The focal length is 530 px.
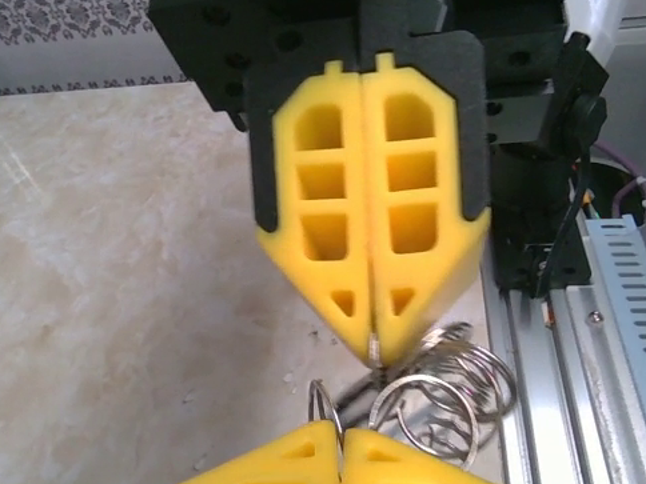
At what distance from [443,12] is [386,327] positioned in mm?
68

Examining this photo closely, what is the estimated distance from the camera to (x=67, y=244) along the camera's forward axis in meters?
0.510

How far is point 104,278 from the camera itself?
0.473 metres

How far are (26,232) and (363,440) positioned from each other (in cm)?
54.4

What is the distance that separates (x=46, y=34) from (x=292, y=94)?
2.558 feet

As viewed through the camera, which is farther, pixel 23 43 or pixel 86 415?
pixel 23 43

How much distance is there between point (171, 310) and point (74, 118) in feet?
1.216

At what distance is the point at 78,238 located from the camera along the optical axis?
0.516 meters

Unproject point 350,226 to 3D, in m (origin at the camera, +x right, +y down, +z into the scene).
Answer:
(0.006, -0.003, 0.112)

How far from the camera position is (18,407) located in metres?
0.394

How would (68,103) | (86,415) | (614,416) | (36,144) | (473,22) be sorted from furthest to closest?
(68,103), (36,144), (86,415), (614,416), (473,22)

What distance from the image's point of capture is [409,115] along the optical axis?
115mm

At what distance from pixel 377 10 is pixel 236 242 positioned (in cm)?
37.9

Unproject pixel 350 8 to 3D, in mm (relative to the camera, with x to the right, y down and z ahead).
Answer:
(6, -53, 122)

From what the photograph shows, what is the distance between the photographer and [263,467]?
2.94 inches

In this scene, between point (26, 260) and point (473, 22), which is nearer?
point (473, 22)

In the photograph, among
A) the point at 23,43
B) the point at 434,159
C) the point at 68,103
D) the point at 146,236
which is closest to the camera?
the point at 434,159

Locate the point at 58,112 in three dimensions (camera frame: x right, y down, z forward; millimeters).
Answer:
(-341, -166, 688)

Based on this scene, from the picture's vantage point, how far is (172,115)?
64.3cm

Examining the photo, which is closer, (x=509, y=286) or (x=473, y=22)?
(x=473, y=22)

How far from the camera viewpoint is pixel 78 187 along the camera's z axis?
0.571 meters

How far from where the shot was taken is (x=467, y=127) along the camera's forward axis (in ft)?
0.355

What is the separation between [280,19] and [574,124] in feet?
0.961
